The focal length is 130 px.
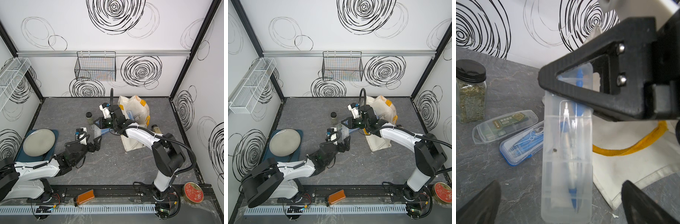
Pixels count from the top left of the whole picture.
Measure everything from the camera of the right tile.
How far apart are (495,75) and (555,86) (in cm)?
35.3

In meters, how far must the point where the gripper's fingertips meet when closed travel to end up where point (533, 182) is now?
0.159

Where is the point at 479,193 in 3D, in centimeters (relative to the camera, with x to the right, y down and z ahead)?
(-5.4, 4.7, 7.4)

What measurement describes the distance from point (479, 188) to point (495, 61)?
374 millimetres

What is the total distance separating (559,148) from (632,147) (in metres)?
0.160

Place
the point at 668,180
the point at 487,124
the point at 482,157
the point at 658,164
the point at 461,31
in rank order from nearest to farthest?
the point at 482,157 < the point at 487,124 < the point at 658,164 < the point at 461,31 < the point at 668,180

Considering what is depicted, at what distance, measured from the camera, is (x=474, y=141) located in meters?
0.219

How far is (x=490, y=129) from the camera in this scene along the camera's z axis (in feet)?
0.765

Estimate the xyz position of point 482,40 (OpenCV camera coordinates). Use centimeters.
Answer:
(-29.8, -23.5, 42.7)

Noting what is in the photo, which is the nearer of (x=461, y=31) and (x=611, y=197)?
(x=611, y=197)

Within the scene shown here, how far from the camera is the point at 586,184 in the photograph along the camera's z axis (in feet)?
0.317

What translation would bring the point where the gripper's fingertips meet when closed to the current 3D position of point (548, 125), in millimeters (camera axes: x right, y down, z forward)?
(-12, -41, 8)

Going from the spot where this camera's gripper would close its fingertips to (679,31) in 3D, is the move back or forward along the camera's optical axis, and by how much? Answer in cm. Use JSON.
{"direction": "back", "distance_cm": 2.2}

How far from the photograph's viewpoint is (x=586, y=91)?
0.095m

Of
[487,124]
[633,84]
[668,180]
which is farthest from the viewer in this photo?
[668,180]

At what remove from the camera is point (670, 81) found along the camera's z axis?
0.259ft

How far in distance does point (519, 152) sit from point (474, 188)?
0.080 m

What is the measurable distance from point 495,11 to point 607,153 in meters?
0.511

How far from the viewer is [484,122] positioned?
0.237 meters

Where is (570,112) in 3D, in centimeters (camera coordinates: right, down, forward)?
(0.2, 0.0, 10.3)

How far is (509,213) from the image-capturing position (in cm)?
18.1

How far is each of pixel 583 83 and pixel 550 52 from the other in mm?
506

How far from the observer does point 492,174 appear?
20.1 centimetres

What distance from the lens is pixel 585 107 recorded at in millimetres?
103

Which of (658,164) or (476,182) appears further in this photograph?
(658,164)

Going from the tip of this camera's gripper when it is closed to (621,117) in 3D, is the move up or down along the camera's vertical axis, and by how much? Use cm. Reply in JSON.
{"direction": "up", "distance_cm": 4.7}

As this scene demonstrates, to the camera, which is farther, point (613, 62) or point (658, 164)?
point (658, 164)
